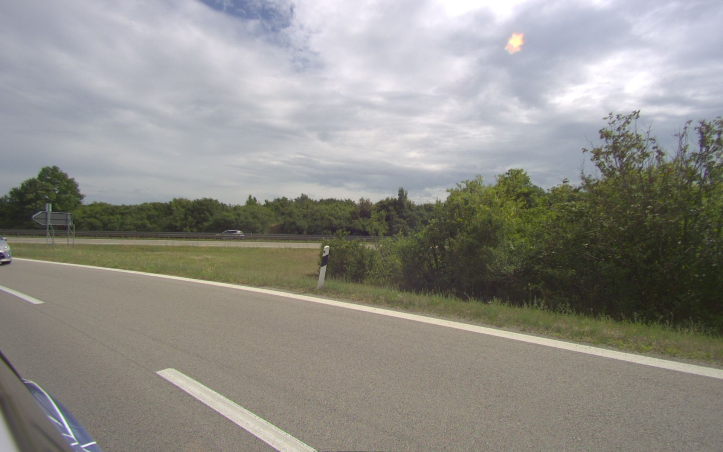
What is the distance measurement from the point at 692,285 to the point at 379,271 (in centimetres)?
1112

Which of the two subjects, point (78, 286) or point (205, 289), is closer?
point (205, 289)

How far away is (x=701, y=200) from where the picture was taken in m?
8.72

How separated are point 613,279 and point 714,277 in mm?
3015

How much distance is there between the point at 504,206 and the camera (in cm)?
1387

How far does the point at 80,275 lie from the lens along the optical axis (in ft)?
41.3

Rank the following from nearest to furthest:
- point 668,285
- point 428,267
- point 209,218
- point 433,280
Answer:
point 668,285 → point 433,280 → point 428,267 → point 209,218

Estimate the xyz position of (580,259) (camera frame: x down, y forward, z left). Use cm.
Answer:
(86, 963, -576)

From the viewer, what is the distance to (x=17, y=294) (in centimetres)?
884

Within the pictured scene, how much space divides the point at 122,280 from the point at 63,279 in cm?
188

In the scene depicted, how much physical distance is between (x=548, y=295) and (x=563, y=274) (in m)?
0.95

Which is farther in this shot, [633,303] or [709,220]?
[633,303]

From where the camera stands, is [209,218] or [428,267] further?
[209,218]

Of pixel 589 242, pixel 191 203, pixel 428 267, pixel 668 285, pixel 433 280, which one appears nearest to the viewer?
pixel 668 285

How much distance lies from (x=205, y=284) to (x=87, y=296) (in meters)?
2.63

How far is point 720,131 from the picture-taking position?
8.66 metres

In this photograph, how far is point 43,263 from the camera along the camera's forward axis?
56.1ft

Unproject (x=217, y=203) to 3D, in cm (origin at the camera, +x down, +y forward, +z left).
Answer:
(-391, 7043, 2594)

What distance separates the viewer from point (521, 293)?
10.9 meters

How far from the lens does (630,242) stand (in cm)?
874

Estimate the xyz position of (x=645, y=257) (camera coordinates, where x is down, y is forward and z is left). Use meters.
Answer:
(0.69, 8.21, -6.34)

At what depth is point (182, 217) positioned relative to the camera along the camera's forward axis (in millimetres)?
64683

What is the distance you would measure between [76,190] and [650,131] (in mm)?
87365
